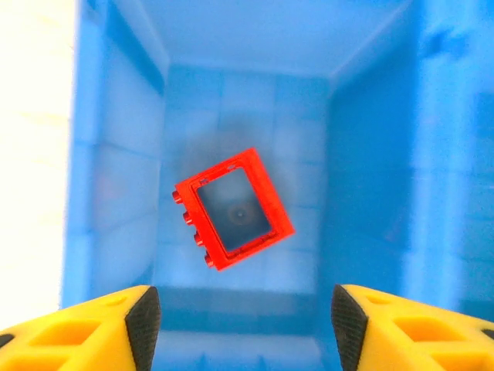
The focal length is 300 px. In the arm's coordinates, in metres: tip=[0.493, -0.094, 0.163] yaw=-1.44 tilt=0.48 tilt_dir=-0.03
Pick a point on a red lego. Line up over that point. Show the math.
Red lego: pixel (232, 202)
Going straight down, the gripper lands at: (228, 237)
Offset right in the picture ≈ 0.003 m
Offset up in the picture ≈ 0.026 m
Picture right, in the arm's axes = (cos(yaw), sin(yaw)) = (cos(-1.44), sin(-1.44)) = (0.130, -0.991)
Picture up, in the arm's axes = (-sin(yaw), cos(yaw)) = (0.991, 0.130)
Move = offset right × picture right + offset up × picture up = 0.003 × (0.130, -0.991) + 0.026 × (0.991, 0.130) = (0.026, 0.000) m
New position = tip + move = (0.493, -0.094) + (0.026, 0.000) = (0.519, -0.094) m
Length of the move = √(0.026² + 0.000²) = 0.026 m
Lined up before moving (within 0.02 m)? 0.026 ≥ 0.02, so no
